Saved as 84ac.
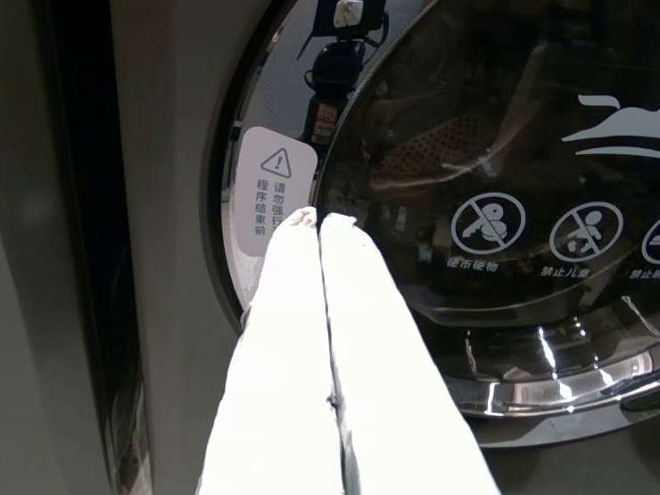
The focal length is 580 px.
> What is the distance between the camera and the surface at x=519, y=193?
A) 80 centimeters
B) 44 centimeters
B
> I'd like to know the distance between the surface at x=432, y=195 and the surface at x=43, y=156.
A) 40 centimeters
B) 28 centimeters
B
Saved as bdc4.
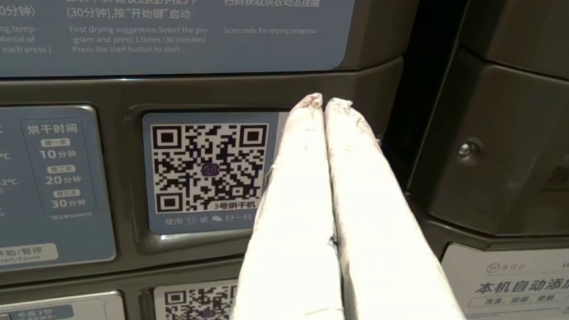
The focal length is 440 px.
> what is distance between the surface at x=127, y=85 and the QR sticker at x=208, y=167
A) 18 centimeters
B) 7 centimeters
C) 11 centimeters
B
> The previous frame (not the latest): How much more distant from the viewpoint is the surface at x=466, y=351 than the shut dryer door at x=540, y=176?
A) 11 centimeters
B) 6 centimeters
A
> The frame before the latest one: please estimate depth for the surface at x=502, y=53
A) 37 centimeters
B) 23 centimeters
A
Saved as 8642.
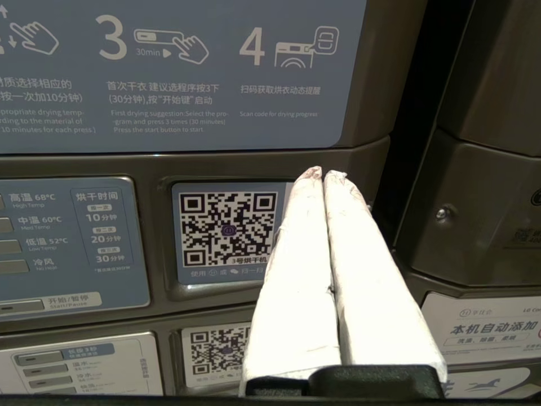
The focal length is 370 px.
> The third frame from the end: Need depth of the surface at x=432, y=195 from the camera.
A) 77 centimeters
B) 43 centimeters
B
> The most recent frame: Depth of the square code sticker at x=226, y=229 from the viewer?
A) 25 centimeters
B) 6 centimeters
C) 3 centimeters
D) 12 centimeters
A
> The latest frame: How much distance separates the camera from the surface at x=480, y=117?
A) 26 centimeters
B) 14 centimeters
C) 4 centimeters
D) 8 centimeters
A
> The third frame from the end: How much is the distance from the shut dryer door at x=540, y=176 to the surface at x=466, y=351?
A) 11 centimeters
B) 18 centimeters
B
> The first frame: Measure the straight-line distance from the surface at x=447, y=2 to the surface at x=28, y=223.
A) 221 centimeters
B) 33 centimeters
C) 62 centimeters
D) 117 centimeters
B
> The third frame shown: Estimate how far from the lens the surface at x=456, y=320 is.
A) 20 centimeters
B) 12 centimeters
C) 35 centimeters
C
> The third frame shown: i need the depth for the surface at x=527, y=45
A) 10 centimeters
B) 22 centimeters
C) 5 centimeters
B
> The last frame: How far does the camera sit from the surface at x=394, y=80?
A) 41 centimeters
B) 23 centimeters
B
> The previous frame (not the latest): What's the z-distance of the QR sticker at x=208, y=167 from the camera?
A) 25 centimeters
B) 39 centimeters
A
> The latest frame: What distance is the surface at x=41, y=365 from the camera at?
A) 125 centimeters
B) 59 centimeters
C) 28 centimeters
C
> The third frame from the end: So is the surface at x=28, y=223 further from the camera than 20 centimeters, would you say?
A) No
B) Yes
B
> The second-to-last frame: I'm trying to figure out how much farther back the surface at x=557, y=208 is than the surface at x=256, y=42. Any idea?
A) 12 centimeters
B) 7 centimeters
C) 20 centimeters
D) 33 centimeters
A
